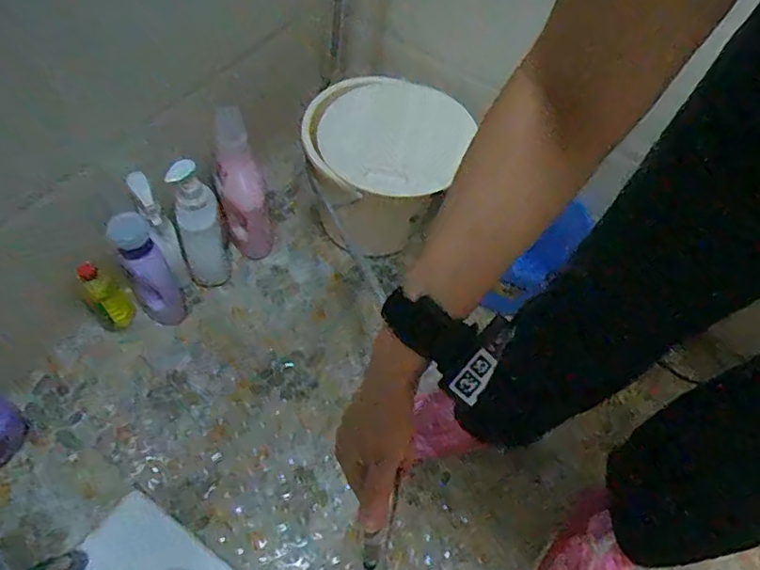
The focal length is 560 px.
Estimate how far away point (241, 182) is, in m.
1.004
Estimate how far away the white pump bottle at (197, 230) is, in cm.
101.9
